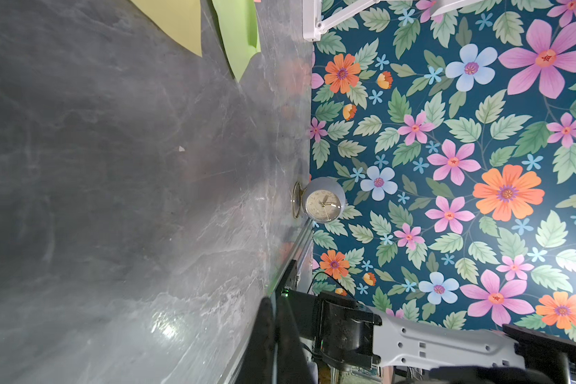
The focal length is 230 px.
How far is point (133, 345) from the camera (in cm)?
14.2
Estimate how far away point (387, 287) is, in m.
0.671
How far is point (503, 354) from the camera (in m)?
0.300
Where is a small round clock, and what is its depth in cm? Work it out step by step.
Pixel: (321, 199)
Opposite edges: (315, 178), (322, 223)
Span in the image = √((322 − 315)² + (223 − 178)²) = 46 px
Actual span ≈ 8.8 cm
Depth = focal length × actual span / span in the image = 230 × 8.8 / 46 = 44.0 cm
